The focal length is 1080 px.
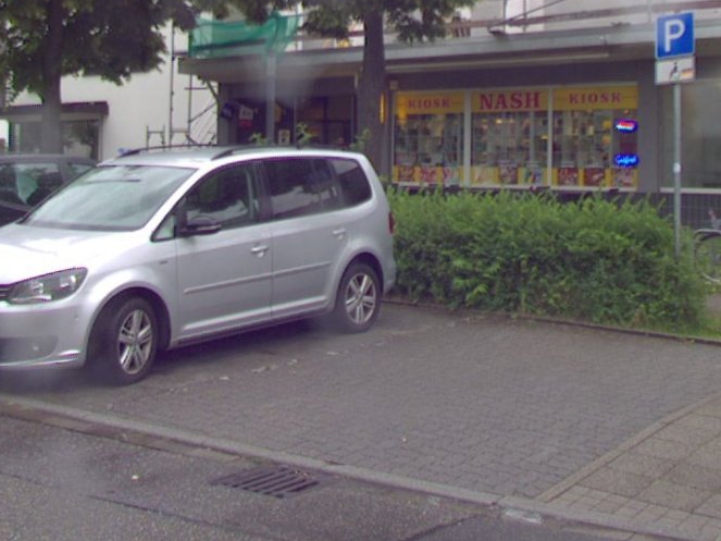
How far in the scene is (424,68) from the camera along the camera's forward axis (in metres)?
22.6

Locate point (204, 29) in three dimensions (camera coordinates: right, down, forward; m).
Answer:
(-3.92, -5.84, 26.64)

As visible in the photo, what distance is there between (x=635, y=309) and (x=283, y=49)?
16.3 metres

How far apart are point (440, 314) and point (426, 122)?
46.3 feet

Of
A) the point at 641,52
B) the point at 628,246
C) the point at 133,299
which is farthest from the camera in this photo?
the point at 641,52

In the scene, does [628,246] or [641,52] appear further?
[641,52]

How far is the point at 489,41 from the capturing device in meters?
21.4

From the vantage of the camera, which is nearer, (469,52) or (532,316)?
(532,316)

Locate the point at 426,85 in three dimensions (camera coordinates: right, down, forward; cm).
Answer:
(149, -404, 2418)

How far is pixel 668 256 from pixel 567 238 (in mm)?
943

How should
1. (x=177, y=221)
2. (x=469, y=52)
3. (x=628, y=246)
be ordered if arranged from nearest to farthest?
(x=177, y=221), (x=628, y=246), (x=469, y=52)

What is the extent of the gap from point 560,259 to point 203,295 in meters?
3.90

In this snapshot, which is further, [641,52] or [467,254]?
[641,52]

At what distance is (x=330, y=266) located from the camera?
929 cm

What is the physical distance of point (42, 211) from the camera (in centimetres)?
893

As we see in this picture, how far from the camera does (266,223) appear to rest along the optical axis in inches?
340

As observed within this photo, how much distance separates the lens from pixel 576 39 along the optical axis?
20.3m

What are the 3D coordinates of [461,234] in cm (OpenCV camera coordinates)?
(101, -36, 1100)

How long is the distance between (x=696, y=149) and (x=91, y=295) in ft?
57.9

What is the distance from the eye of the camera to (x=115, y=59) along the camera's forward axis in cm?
2413

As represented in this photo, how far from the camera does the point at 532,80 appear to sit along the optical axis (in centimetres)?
2254

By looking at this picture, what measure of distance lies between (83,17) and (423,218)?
16161mm

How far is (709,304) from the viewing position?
10159 mm
